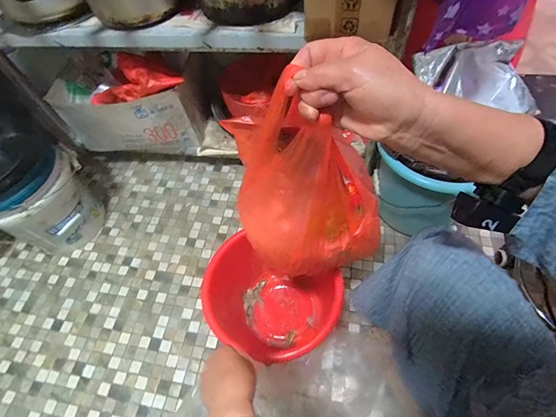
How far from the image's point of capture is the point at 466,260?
1.259 feet

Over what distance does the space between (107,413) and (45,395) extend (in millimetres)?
168

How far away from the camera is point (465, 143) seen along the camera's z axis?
0.852ft

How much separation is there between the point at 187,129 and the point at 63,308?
0.624 metres

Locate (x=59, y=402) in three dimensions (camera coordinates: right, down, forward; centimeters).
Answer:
(-53.1, 47.2, 74.1)

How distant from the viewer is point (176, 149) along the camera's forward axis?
1.029 m

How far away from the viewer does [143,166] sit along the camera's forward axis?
1120mm

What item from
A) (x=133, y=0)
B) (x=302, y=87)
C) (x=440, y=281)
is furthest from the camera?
(x=133, y=0)

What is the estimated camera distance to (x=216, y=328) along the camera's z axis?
592 mm

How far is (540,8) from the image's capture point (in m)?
1.140

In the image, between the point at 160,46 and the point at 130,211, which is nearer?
the point at 160,46

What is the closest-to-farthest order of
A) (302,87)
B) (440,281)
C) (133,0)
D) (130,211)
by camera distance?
(302,87) → (440,281) → (133,0) → (130,211)

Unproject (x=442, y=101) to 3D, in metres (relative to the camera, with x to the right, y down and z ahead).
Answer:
(0.133, -0.086, 0.248)

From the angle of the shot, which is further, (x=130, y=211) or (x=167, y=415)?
(x=130, y=211)

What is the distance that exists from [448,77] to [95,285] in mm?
1069

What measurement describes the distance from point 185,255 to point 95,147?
494mm

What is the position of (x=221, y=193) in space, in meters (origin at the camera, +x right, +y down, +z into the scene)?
(-0.189, -0.050, 1.027)

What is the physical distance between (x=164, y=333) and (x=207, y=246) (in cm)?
26.0

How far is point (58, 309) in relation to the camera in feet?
2.819

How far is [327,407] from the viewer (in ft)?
2.276

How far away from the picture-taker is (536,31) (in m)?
1.158

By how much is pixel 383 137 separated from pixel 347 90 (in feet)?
0.171

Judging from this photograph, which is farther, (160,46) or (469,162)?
(160,46)
